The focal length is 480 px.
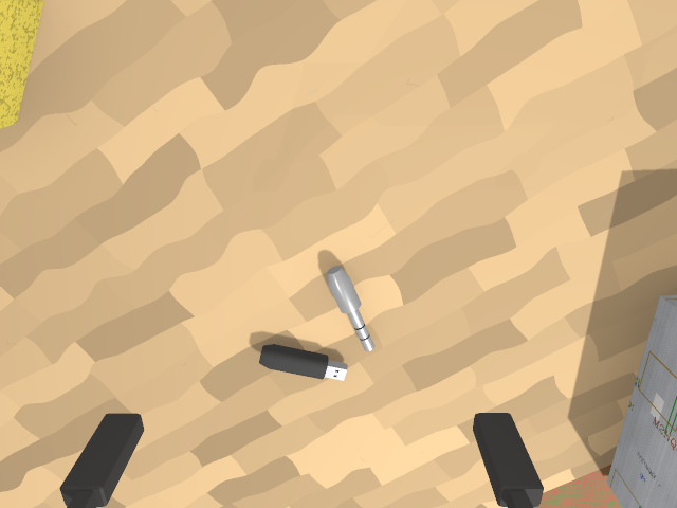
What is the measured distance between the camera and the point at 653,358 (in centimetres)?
27.5

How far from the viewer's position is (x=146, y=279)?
10.08 inches

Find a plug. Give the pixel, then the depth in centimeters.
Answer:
[349, 303], 25.1 centimeters

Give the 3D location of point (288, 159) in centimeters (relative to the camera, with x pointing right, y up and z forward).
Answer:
(-2.4, 4.5, 23.1)

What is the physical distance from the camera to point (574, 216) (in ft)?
0.809

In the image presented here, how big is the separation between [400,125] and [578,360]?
17.8cm

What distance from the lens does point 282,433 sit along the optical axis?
0.304m

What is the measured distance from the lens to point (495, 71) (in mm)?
216

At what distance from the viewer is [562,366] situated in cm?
28.7

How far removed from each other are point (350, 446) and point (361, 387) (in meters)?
0.048

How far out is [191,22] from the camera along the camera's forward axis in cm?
20.5

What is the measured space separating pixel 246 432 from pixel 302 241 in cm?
13.6

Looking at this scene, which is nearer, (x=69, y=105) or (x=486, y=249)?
(x=69, y=105)

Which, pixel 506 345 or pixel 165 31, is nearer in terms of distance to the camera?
pixel 165 31

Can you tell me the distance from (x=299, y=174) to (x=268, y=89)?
41 mm

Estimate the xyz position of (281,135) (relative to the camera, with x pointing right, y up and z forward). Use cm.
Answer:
(-2.7, 5.5, 22.6)

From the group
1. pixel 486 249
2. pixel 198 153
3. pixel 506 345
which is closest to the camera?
pixel 198 153

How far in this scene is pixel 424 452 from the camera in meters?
0.314
